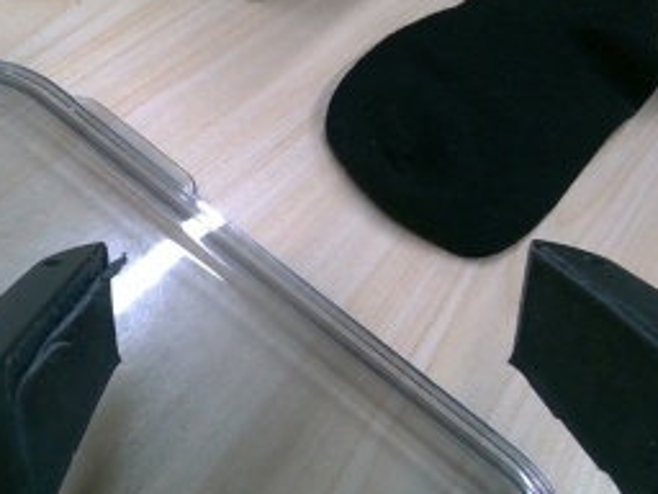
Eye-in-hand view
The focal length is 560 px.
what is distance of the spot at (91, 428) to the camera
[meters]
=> 0.111 meters or so.
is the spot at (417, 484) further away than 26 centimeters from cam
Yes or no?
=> no
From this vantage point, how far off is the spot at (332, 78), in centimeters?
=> The spot at (332, 78) sits about 18.9 centimeters away.
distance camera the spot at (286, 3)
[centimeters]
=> It's 20.1 centimeters away.
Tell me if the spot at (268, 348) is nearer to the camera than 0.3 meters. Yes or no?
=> yes
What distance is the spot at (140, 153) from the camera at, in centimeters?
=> Roughly 14.7 centimeters from the viewpoint.
